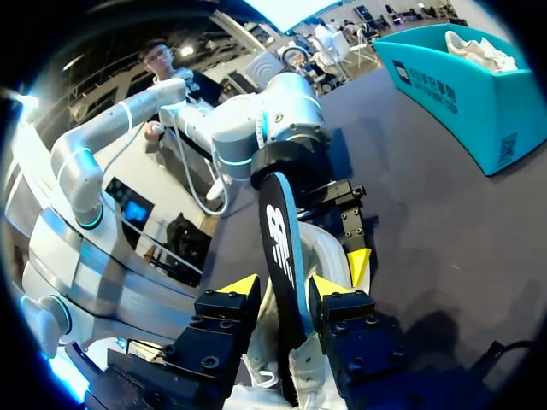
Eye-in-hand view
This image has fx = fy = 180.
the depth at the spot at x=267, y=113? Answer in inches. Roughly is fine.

10 inches.

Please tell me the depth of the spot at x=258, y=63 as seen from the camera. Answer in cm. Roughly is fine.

Somewhere near 218 centimeters.

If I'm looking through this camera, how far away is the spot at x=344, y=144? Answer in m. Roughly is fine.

0.34 meters.

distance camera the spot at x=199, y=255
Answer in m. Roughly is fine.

Estimated at 1.79 meters.

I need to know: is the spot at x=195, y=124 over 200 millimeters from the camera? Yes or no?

yes

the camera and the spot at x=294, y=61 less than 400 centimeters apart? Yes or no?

yes

